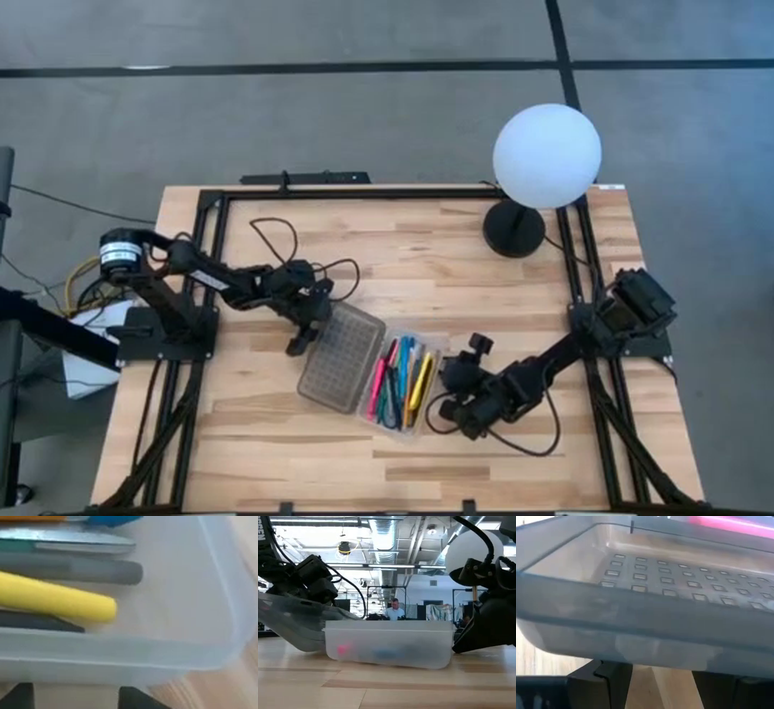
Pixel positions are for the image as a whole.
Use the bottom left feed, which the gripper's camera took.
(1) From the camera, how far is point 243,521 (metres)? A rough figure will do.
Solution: Looks like 0.20 m.
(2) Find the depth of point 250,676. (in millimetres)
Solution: About 150 mm from the camera.
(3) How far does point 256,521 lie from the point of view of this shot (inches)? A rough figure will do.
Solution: Somewhere near 8 in.
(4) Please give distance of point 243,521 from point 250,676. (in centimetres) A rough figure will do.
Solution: Looks like 8 cm.
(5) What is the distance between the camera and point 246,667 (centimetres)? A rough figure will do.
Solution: It's 15 cm away.
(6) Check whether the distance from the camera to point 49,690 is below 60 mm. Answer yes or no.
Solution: No
